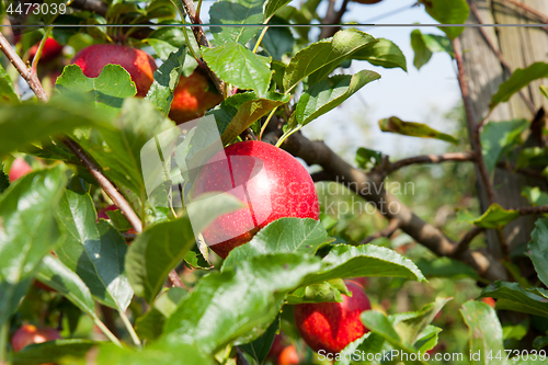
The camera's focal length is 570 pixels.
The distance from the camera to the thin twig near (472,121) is 23.3 in.
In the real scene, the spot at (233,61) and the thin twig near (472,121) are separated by 14.7 in, point to point.
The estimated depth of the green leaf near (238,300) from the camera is 9.0 in.
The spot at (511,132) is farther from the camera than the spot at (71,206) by 13.1 in.
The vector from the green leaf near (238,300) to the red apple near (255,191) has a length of 3.8 in.
